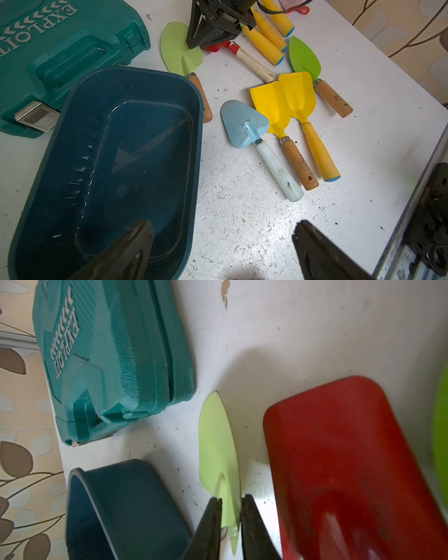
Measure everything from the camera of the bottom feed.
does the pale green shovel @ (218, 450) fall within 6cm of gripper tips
yep
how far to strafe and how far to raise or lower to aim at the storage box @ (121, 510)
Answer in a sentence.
Before approaching the storage box @ (121, 510), the arm must first move 9.5cm to the left and 4.4cm down.
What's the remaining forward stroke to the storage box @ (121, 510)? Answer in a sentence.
The forward distance from the fingertips along the tool axis to the storage box @ (121, 510) is 2.6cm.
